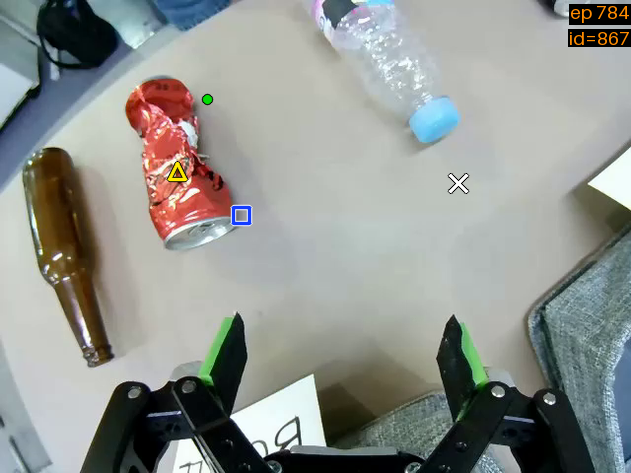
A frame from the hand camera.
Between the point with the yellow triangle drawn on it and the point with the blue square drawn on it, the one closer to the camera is the point with the yellow triangle drawn on it.
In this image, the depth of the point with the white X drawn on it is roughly 23.5 cm.
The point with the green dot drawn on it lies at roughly 27.2 cm from the camera.
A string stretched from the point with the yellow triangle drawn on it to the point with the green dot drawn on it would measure 8.9 cm.
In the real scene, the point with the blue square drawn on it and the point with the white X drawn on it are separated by 15.8 cm, point to point.
